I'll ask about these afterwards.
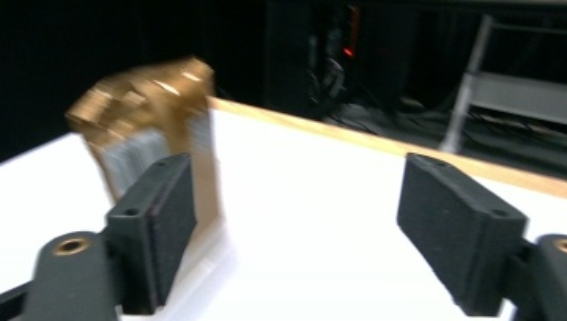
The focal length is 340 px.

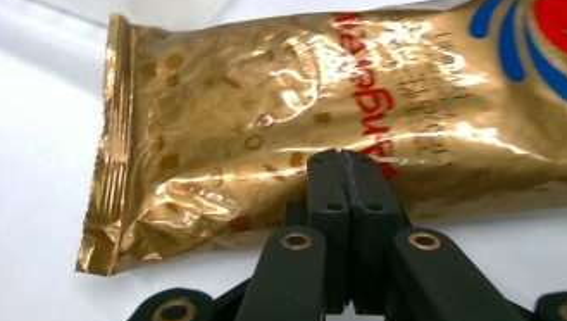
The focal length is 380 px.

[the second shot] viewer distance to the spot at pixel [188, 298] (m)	0.06
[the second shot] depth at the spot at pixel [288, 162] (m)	0.10
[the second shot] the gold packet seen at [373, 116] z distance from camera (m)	0.10
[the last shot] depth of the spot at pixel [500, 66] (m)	0.11
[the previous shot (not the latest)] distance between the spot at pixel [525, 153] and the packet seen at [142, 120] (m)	1.91
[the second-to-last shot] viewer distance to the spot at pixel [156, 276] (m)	0.07
